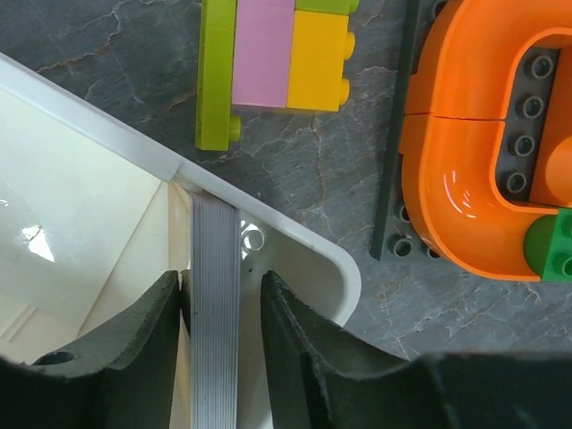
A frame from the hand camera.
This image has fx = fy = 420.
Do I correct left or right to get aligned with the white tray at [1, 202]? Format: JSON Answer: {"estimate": "left"}
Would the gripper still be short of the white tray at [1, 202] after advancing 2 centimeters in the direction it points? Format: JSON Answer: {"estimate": true}
